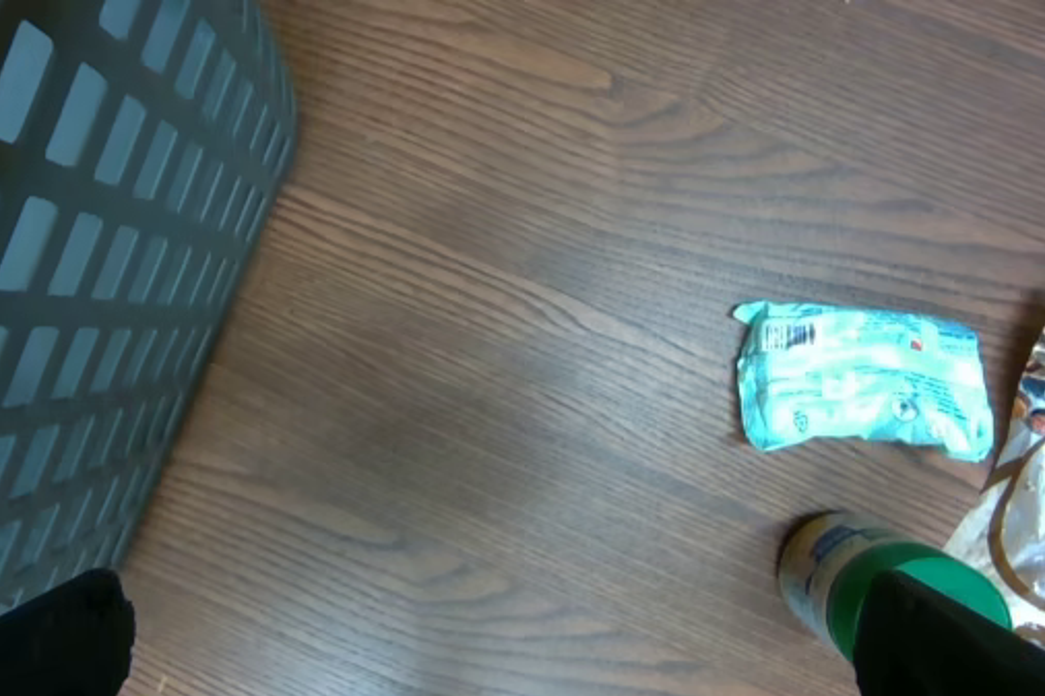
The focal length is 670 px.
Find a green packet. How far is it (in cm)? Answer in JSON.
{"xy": [851, 372], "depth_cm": 33.9}
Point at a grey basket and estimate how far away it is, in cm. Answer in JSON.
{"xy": [15, 312], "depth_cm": 18.1}
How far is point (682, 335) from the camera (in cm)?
37.2
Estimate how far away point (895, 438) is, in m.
0.344
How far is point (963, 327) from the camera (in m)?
0.330
